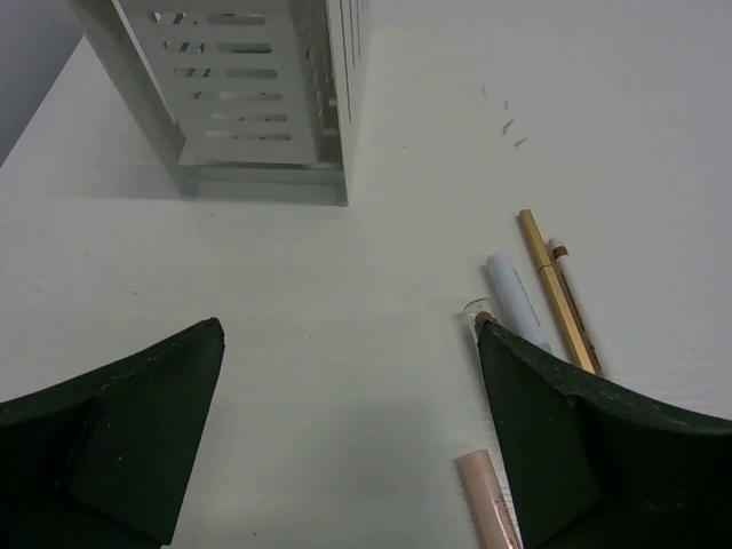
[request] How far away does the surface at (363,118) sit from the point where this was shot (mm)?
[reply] I'd say 318 mm.
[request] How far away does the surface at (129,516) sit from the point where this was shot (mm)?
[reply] I'd say 94 mm.
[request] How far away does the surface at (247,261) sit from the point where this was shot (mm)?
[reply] I'd say 258 mm.
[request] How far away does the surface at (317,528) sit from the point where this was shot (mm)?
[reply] I'd say 186 mm.
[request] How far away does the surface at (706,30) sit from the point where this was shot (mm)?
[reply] I'd say 355 mm.
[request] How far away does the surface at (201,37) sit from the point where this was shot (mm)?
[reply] I'd say 190 mm.
